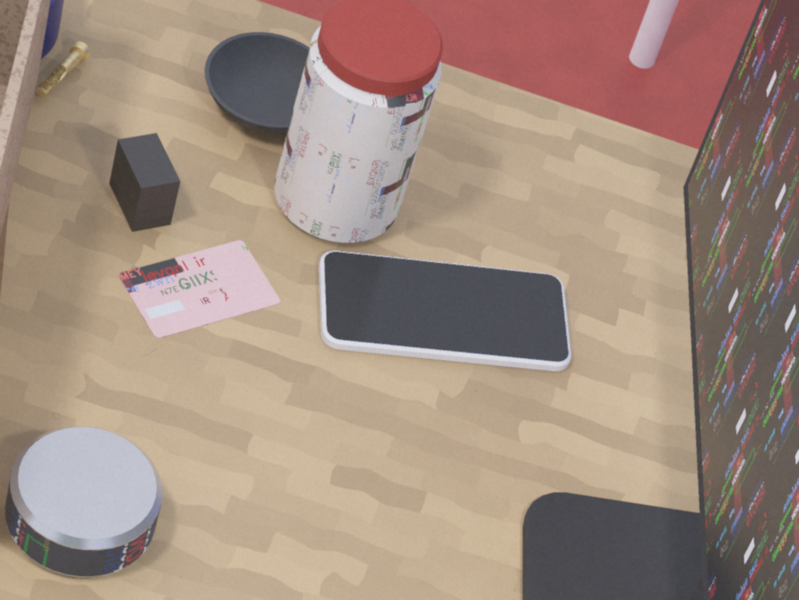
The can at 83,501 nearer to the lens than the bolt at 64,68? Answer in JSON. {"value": true}
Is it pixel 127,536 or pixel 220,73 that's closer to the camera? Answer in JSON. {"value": "pixel 127,536"}
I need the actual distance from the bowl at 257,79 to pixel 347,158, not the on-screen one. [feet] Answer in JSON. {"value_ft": 0.5}
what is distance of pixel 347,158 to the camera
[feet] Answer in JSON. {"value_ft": 5.7}
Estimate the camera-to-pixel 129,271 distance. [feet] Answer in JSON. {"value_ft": 5.7}
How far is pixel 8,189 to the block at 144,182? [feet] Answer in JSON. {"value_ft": 0.3}
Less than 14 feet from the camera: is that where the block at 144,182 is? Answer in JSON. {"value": true}
